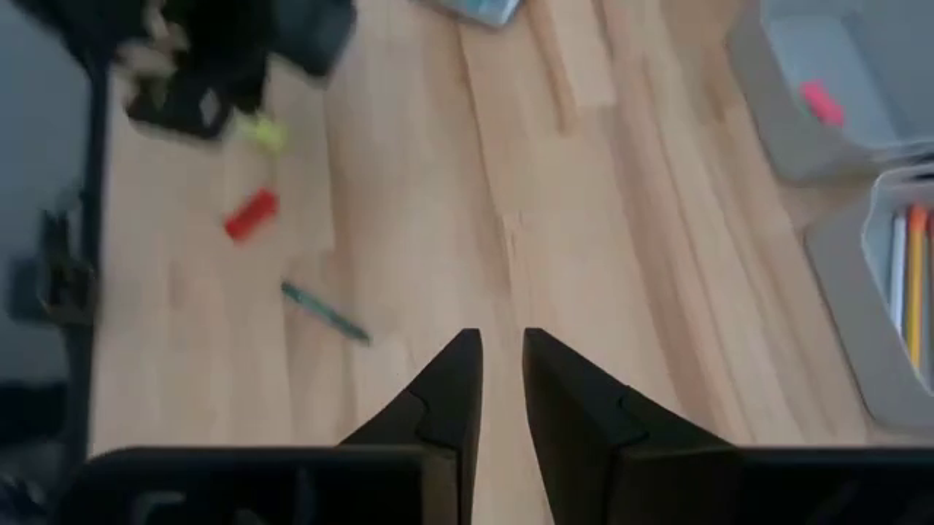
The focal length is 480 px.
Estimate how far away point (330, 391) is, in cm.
36.6
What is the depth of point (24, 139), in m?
0.42
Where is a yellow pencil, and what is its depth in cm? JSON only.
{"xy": [915, 213], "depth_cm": 40.6}
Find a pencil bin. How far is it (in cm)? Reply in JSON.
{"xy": [848, 239], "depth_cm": 35.8}
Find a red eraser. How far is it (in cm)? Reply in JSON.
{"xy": [260, 209], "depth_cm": 40.5}
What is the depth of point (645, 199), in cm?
41.8
